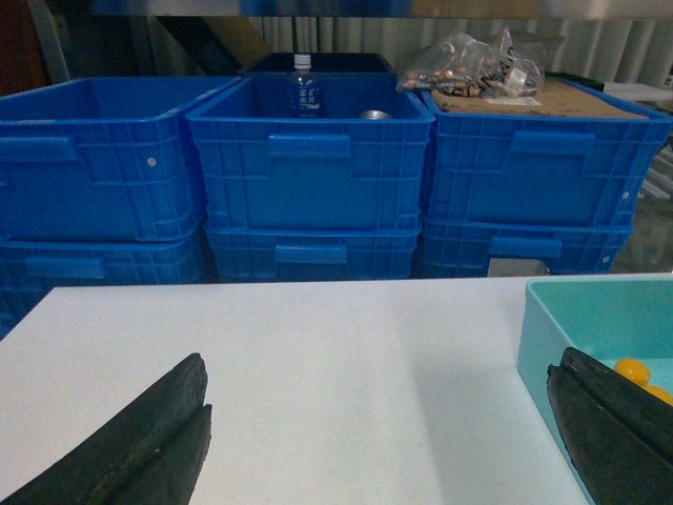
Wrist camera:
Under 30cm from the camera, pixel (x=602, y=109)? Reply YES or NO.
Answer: NO
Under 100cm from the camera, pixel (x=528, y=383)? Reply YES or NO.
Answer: YES
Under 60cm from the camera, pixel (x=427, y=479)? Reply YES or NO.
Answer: YES
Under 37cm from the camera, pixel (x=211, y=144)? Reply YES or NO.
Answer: NO
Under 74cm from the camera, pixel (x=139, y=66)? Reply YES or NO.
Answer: NO
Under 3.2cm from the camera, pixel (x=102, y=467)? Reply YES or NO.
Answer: NO
